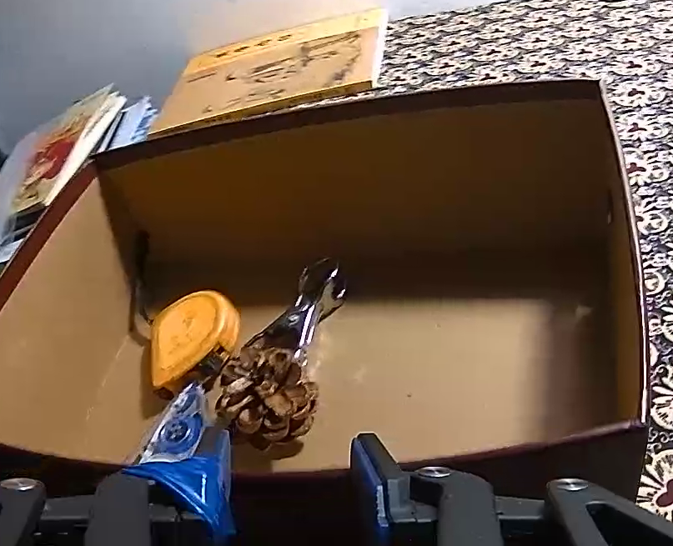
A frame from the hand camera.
How far away from the viewer does the spot at pixel (81, 418) sit? (Unit: inches) Digits only.
=> 14.2
How far away from the viewer does the spot at pixel (471, 108) sit? (Unit: inches) Digits only.
=> 12.1
How far away from the viewer does the spot at pixel (195, 510) sit? (Unit: inches) Digits only.
=> 3.7
How far away from the viewer does the spot at pixel (414, 400) sit? (Unit: inches) Digits only.
=> 12.1
How far away from the viewer does the spot at pixel (326, 510) sit? (Unit: inches) Digits only.
=> 7.3
How far away from the viewer does the spot at pixel (284, 385) sit? (Unit: inches) Digits only.
=> 12.0
How far away from the viewer does the spot at pixel (533, 291) sit? (Unit: inches) Digits only.
=> 13.1
